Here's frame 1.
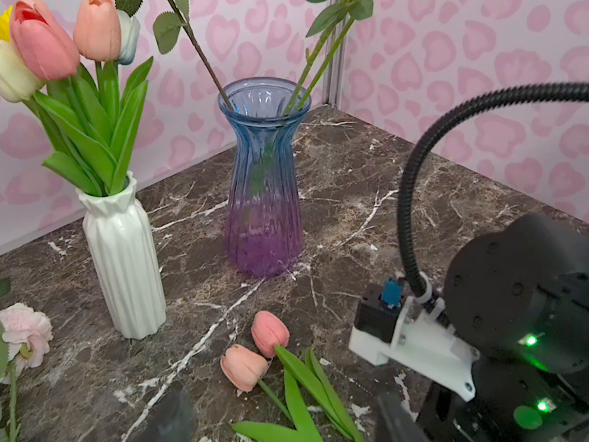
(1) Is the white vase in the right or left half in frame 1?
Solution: left
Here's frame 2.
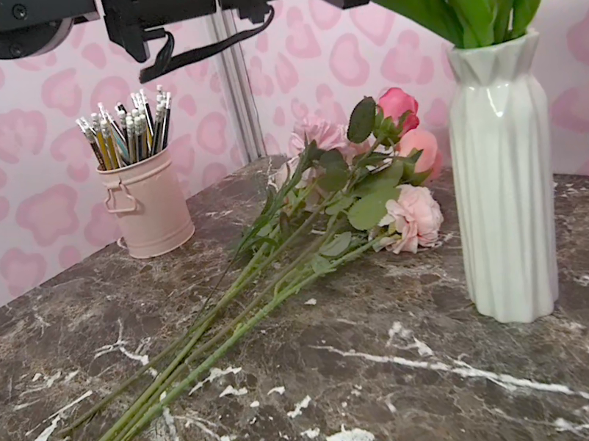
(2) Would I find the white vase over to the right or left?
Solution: right
